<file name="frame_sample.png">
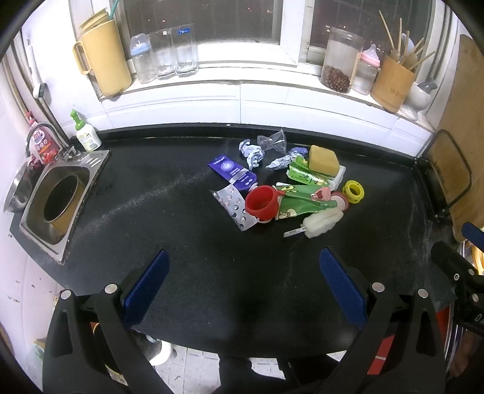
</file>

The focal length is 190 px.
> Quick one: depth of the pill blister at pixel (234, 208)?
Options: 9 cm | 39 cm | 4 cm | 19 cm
39 cm
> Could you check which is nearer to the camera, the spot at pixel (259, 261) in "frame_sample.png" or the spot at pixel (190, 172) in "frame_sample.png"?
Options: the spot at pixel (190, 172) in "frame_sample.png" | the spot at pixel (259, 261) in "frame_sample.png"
the spot at pixel (259, 261) in "frame_sample.png"
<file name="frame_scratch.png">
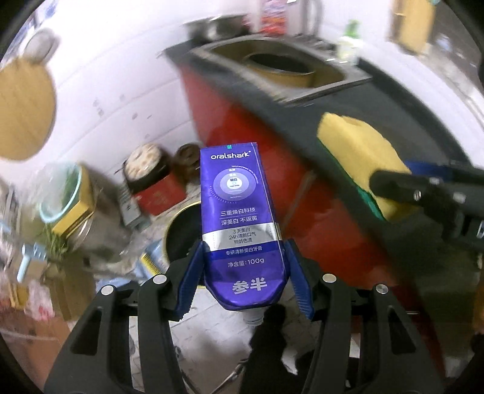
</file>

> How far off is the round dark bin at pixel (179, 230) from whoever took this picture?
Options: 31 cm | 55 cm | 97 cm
55 cm
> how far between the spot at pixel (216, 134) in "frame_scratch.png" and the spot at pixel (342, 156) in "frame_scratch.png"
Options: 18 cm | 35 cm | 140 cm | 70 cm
70 cm
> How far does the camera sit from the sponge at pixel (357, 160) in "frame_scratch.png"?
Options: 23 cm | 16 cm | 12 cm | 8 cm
12 cm
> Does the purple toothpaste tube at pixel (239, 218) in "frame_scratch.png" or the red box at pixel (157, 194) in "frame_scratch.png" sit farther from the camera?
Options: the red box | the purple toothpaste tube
the red box
